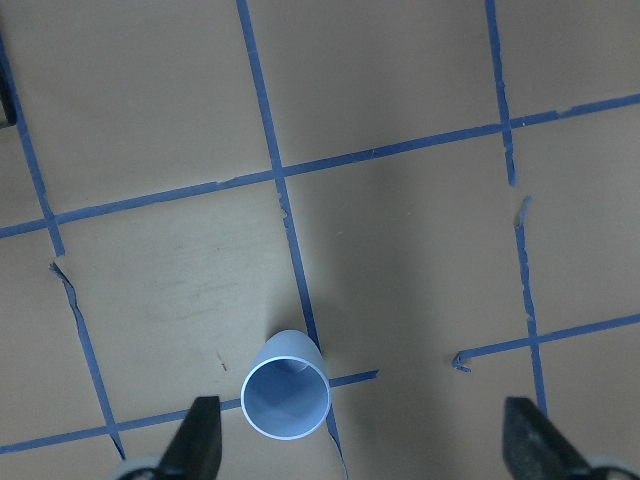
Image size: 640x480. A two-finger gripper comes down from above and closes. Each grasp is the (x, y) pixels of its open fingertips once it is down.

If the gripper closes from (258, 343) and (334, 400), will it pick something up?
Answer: Yes

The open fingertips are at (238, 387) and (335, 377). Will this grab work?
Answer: Yes

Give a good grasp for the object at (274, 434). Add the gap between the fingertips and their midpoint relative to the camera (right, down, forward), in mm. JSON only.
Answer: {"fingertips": [[238, 380], [335, 387]], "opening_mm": 90, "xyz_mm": [-33, 132, 432]}

